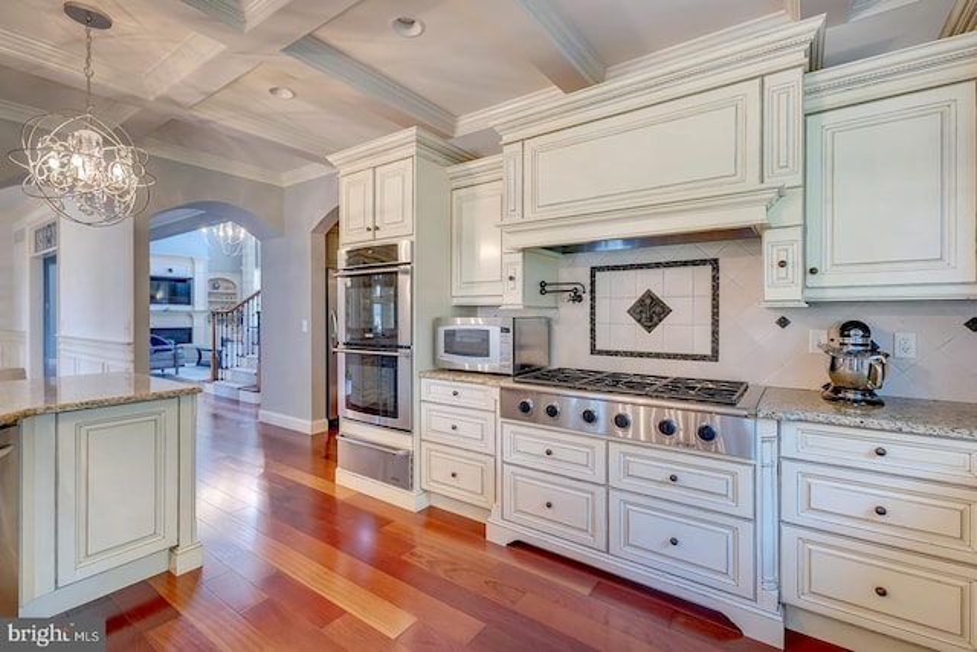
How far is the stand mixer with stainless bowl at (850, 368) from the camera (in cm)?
194.4
